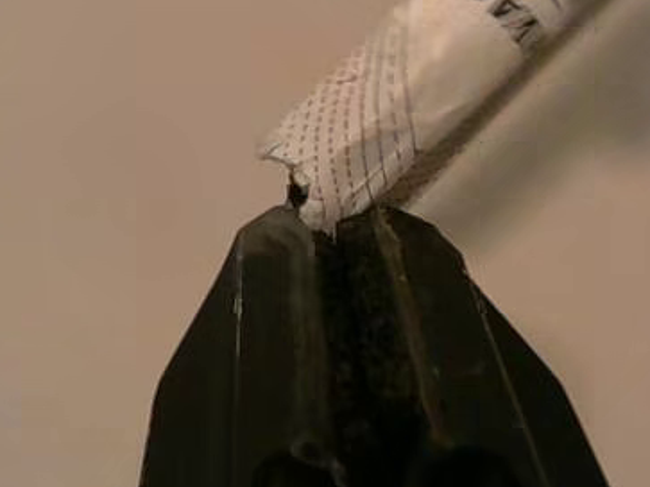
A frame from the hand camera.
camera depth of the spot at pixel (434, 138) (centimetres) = 9.1
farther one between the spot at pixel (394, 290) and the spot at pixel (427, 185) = spot at pixel (427, 185)
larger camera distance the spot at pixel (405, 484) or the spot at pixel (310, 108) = spot at pixel (310, 108)
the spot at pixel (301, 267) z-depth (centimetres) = 7.5
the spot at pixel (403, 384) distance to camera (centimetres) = 6.5
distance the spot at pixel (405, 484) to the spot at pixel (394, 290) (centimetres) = 1.8
